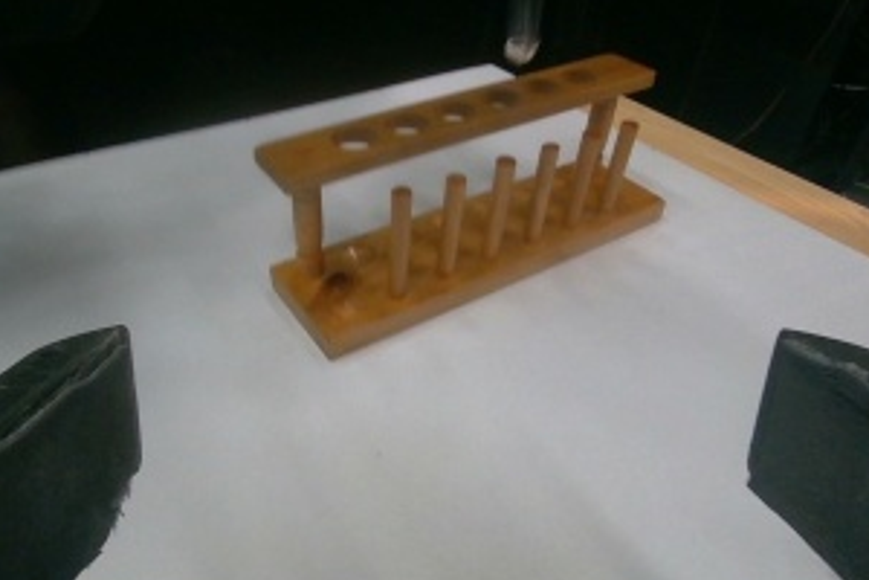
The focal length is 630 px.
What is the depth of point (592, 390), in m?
0.29
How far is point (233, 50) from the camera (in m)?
0.90
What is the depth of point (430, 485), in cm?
25.3
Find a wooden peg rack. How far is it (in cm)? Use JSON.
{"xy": [363, 285], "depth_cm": 32.7}
